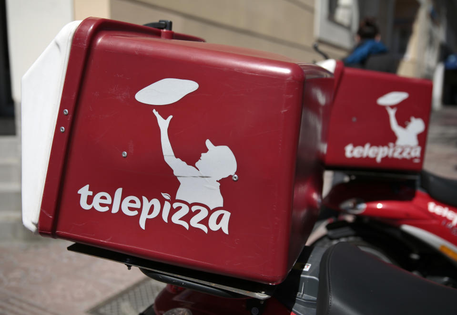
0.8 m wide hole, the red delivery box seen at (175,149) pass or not yes
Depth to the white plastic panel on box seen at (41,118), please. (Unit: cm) Close to 114.8 cm.
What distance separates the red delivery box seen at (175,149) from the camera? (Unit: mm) 1078 mm from the camera.
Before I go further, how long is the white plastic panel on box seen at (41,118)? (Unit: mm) About 384 mm.
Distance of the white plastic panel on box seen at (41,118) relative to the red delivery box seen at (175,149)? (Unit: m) ~0.274 m
